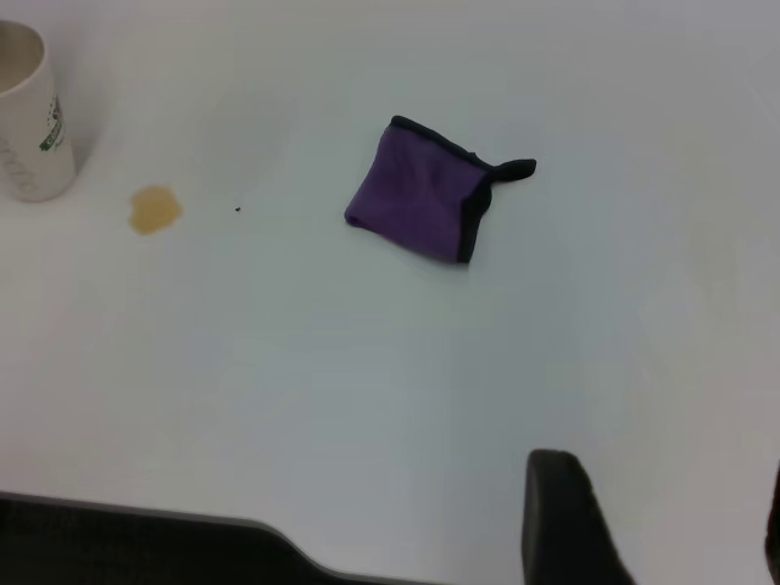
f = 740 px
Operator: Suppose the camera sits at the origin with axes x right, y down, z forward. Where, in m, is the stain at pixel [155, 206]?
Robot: (-0.182, -0.074, 0.596)
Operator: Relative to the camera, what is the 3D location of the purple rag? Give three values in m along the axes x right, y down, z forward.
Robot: (0.032, -0.081, 0.594)
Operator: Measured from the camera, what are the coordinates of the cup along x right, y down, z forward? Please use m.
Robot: (-0.256, -0.108, 0.554)
